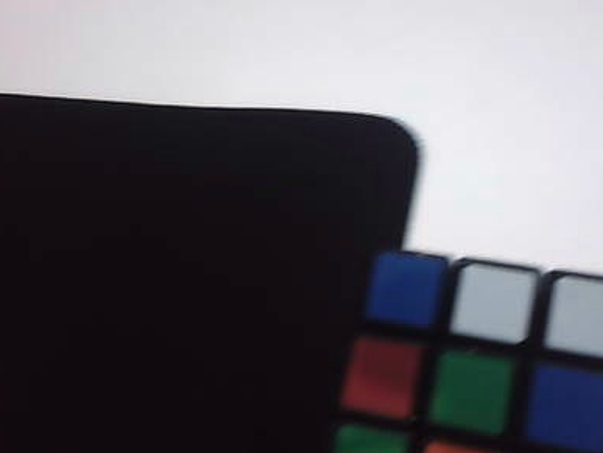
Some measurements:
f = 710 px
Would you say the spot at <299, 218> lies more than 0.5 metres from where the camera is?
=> no
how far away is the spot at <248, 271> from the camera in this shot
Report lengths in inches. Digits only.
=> 9
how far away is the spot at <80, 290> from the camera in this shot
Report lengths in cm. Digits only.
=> 24
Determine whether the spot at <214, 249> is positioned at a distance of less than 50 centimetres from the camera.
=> yes
